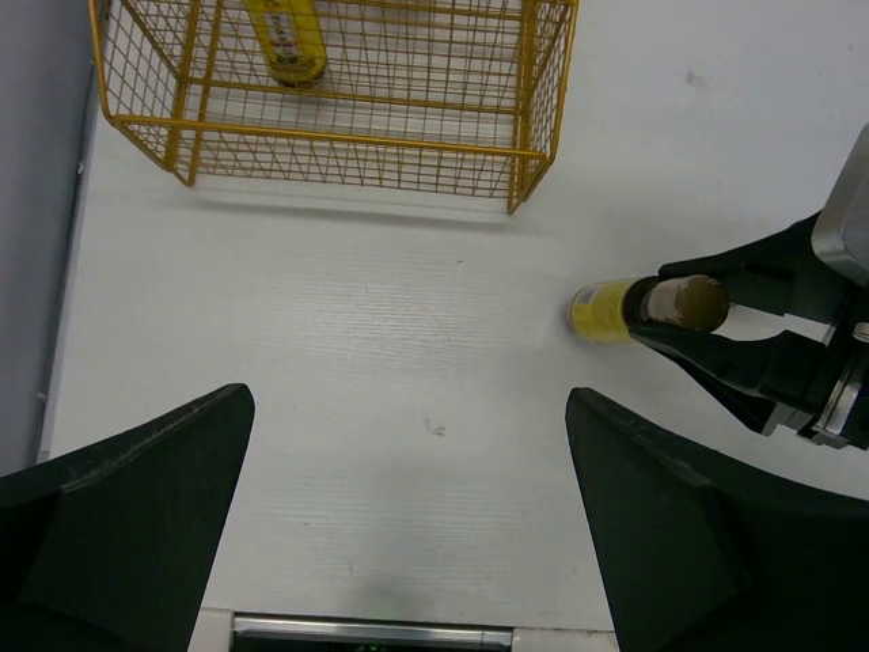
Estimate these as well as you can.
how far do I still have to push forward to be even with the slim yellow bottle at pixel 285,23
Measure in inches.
About 10.1 inches.
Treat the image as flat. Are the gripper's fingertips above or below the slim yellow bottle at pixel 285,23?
In the image, the gripper's fingertips are below the slim yellow bottle at pixel 285,23.
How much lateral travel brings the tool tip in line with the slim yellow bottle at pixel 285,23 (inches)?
Best guess: 3.2 inches left.
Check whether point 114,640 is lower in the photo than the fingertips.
Yes.
